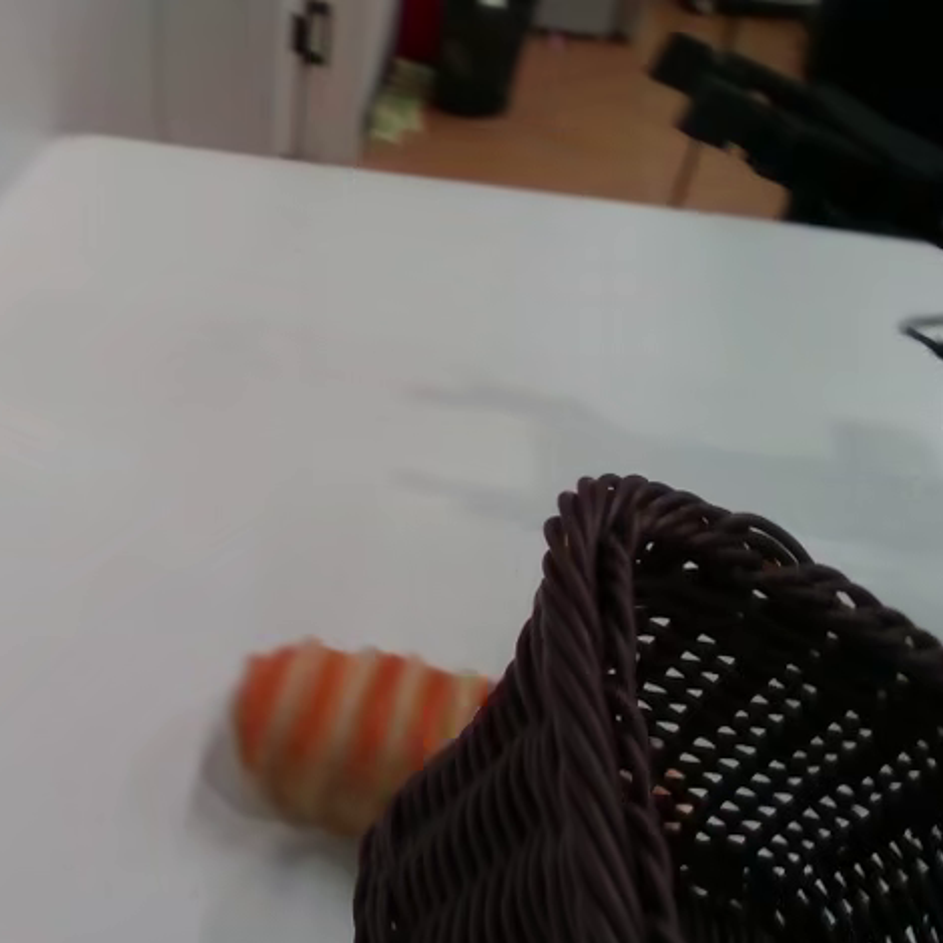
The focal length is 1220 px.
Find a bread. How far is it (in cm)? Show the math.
Pixel: (358, 729)
Opposite edges: (324, 830), (374, 650)
Size in pixels = √((374 − 324)² + (830 − 650)²) = 187 px
True size ≈ 7.4 cm
Depth = focal length × true size / size in pixels = 1220 × 7.4 / 187 = 48.3 cm
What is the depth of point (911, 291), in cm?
87.4
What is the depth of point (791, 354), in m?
0.803
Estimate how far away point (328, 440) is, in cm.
70.2
